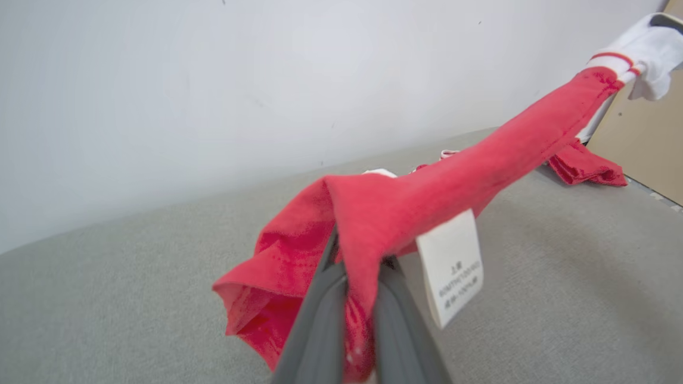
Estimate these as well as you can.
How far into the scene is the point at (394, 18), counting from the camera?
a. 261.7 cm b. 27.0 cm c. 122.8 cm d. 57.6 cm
d
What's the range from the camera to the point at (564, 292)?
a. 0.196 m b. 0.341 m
b
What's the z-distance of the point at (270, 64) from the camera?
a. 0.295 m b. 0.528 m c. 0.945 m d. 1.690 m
b
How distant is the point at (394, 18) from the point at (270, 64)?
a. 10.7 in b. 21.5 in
a
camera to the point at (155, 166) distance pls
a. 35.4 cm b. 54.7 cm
b
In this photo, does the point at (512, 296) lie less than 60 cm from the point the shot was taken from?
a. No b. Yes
b
